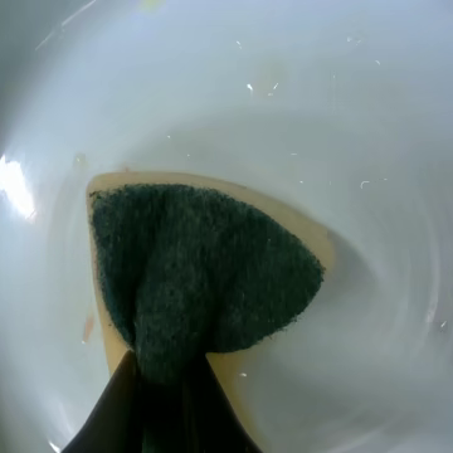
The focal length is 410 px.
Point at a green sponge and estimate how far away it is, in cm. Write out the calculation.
Location: (209, 276)
Endpoints: (104, 302), (272, 219)
Span in the image = √((272 - 104)² + (302 - 219)²) = 187 px
Real span ≈ 4.6 cm
Distance from the camera = focal length · real span / span in the image = 410 · 4.6 / 187 = 10.1 cm
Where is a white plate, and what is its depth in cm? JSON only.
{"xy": [371, 107], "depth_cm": 10.7}
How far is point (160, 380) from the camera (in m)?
0.082
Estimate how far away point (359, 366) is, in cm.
10.3
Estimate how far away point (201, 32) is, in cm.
10.5
